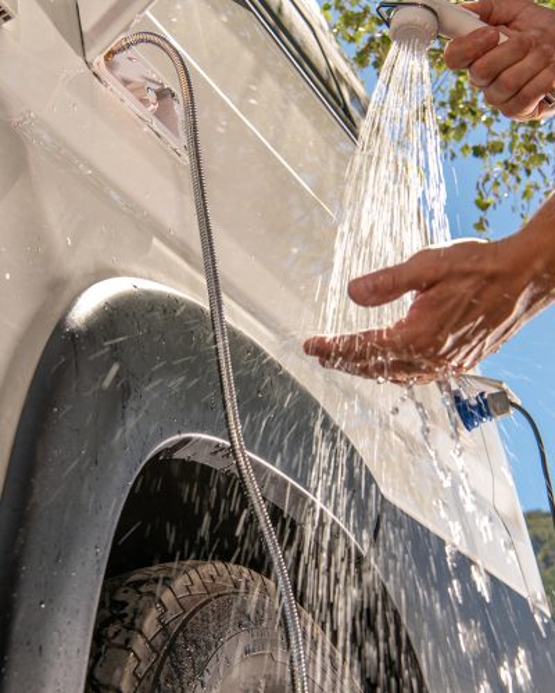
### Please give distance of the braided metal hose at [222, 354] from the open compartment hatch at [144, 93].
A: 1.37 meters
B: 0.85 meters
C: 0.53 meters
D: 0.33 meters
D: 0.33 meters

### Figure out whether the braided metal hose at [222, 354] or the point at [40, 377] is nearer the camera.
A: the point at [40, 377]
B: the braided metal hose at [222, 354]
A: the point at [40, 377]

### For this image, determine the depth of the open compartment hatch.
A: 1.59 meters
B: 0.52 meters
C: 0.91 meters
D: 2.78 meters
A: 1.59 meters

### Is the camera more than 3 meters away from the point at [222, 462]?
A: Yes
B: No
B: No

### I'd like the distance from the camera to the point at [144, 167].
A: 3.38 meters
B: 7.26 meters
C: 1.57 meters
C: 1.57 meters

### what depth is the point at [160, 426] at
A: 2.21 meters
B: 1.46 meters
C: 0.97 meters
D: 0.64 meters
B: 1.46 meters

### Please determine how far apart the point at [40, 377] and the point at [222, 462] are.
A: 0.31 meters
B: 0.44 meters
A: 0.31 meters

